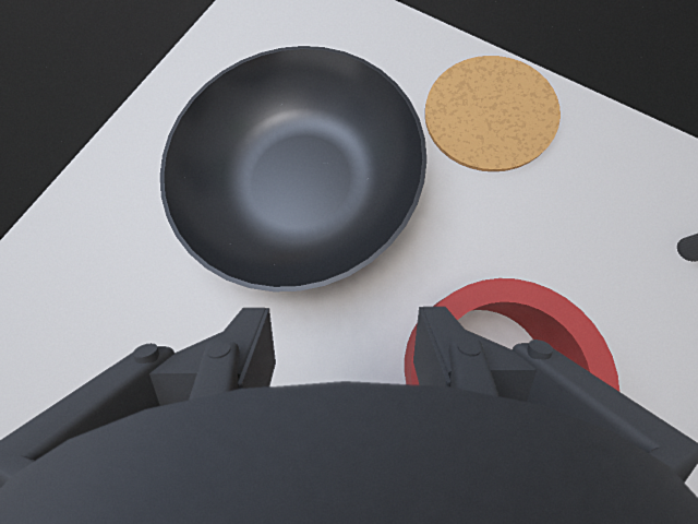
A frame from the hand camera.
The actual distance between the bowl at pixel (292, 168) and the spot at pixel (226, 155) is close to 5.2 cm.
The distance separating the coaster at pixel (492, 114) and the spot at pixel (444, 66) is roughly 5.9 cm.
The distance from the camera to the coaster at pixel (492, 114) is 25.5 cm.
Compared with the spot at pixel (426, 355), the spot at pixel (444, 66) is farther from the lens by 19.1 cm.
